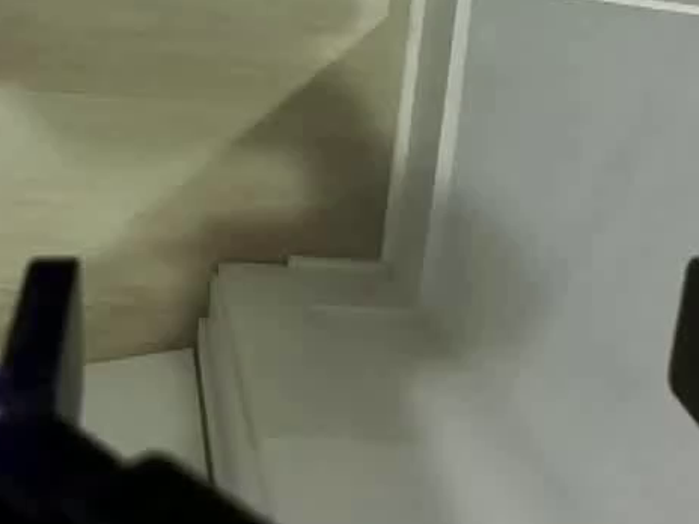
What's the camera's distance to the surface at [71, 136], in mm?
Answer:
Around 1301 millimeters
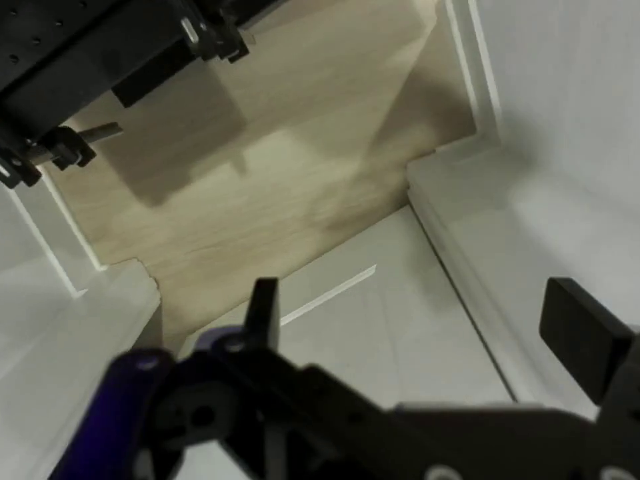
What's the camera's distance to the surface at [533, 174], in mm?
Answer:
Around 1031 millimeters
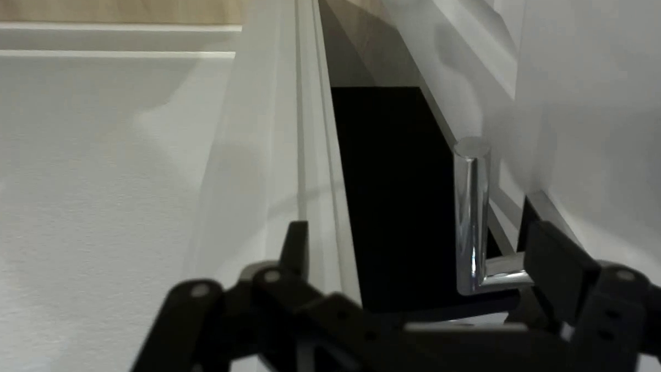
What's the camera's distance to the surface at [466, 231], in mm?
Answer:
Around 225 millimeters
